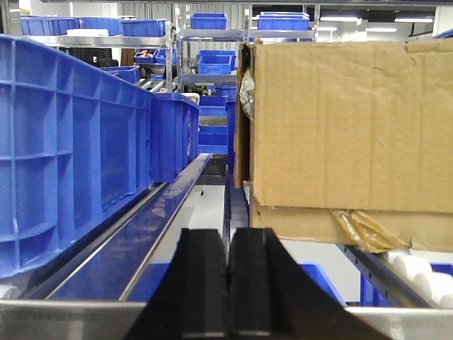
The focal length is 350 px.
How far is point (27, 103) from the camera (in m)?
0.246
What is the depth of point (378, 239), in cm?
32.9
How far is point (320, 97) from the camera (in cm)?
31.9
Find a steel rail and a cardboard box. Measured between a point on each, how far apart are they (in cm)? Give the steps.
Steel rail: at (64, 319), depth ≈ 20.5 cm
Cardboard box: at (354, 127), depth ≈ 32.0 cm
Gap across the image ≈ 24.1 cm
Depth gap = 32.0 − 20.5 = 11.5 cm
Distance = √(gap across the image² + depth gap²) = √(24.1² + 11.5²) = 26.7 cm
